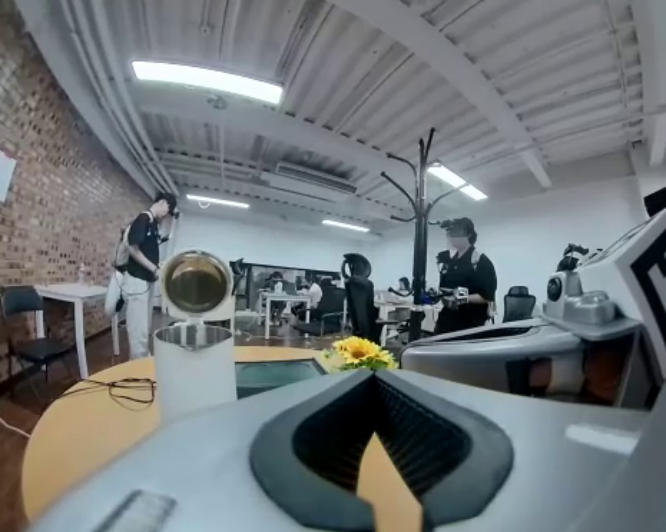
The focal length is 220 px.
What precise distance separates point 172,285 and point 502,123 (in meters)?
2.653

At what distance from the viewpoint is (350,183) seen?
3652 mm

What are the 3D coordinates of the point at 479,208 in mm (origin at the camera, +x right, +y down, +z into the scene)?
(2539, -1038, 3191)

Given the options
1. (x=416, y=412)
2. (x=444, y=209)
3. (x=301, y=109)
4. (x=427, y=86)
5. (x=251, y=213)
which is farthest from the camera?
(x=251, y=213)

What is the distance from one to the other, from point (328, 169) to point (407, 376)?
374.1 centimetres

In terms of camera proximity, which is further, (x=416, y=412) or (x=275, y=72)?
(x=275, y=72)

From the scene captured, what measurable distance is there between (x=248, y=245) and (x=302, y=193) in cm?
162.1

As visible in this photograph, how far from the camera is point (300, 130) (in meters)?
2.349

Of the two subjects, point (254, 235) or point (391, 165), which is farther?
point (254, 235)

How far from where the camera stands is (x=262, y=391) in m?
0.457

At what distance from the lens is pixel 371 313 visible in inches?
46.06

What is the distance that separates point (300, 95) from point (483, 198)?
8.732 ft

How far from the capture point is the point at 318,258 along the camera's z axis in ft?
16.210

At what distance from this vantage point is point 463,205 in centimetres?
348.3

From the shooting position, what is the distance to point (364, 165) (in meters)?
2.837

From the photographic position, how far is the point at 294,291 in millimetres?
4070

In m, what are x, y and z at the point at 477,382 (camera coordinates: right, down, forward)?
(0.072, 0.061, 0.088)

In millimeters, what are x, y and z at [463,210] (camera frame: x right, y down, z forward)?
(2385, -1037, 3470)

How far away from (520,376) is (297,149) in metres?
3.464

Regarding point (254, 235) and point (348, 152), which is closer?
point (348, 152)

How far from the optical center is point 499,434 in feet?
0.123

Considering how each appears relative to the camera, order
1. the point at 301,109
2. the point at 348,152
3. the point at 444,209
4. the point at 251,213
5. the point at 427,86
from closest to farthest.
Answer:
1. the point at 427,86
2. the point at 301,109
3. the point at 348,152
4. the point at 444,209
5. the point at 251,213

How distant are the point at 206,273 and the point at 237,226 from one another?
14.848ft
